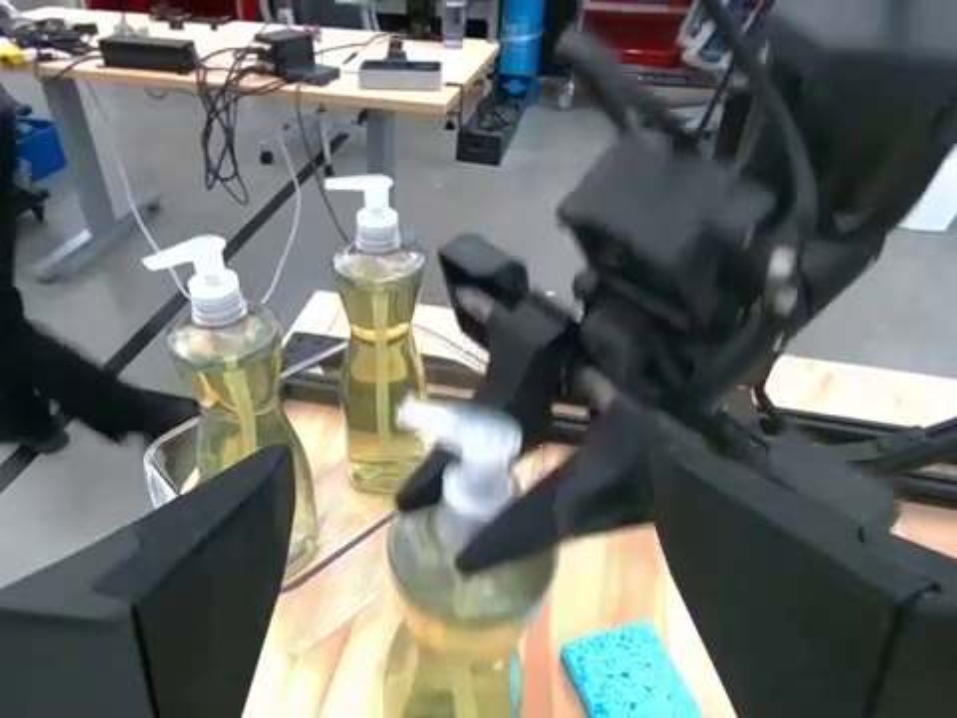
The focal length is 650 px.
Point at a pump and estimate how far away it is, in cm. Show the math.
Position in the image: (218, 302)
Opposite edges: (181, 244), (208, 325)
Apparent span = √((208 - 181)² + (325 - 244)²) = 85 px
True span ≈ 4.4 cm
Depth = focal length · true span / apparent span = 650 · 4.4 / 85 = 33.6 cm
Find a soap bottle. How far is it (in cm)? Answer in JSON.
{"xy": [377, 262], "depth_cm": 41.2}
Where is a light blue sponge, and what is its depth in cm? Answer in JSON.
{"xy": [621, 669], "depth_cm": 39.6}
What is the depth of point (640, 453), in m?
0.198
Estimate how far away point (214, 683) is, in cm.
7.5
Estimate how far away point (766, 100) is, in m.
0.203
